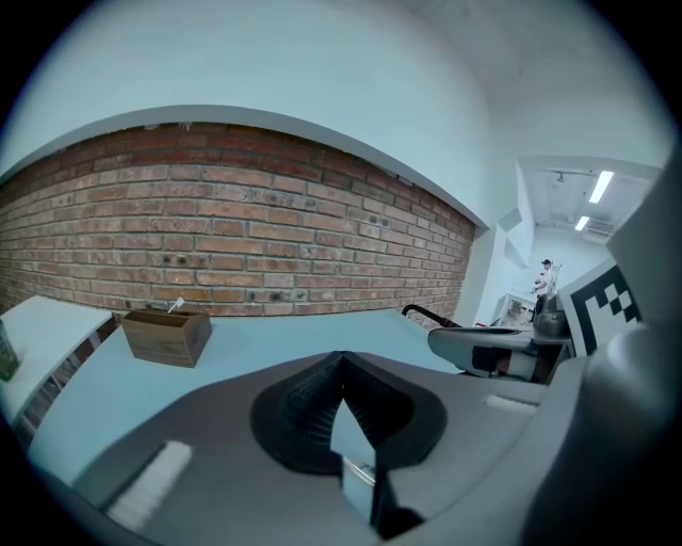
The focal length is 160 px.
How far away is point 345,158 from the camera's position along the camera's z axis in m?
0.559

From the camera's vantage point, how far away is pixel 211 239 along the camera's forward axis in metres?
0.439

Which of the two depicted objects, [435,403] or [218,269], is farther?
[218,269]

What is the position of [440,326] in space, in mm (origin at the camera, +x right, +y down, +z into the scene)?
(856, 465, 1204)

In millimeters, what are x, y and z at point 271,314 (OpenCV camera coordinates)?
(-269, 162, 585)

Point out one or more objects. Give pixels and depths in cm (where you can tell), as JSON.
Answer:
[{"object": "wooden box", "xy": [164, 333]}, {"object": "brick wall", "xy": [234, 246], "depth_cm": 47.9}]

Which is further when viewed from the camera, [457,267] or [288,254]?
[457,267]

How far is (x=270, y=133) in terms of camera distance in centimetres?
42.5

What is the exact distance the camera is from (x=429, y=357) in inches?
18.36

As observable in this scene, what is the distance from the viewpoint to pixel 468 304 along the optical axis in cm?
118.0

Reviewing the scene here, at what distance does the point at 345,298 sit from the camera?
0.714 m

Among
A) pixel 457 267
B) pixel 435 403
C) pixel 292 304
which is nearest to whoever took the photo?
pixel 435 403

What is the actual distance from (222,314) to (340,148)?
0.739 metres

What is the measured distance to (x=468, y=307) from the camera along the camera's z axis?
1176 millimetres

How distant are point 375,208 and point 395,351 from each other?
1.897 ft

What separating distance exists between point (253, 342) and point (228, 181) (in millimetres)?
517

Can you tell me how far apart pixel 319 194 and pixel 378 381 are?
0.604 meters

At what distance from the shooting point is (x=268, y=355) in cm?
39.1
